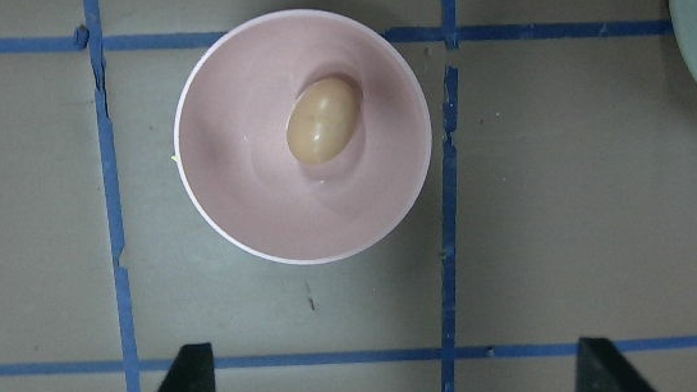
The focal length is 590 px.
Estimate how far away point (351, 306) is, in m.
0.444
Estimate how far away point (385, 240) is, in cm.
43.4
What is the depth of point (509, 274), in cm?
44.2
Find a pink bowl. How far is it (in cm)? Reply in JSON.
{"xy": [283, 209], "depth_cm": 39.2}
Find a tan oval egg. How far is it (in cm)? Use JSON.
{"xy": [322, 122], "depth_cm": 37.5}
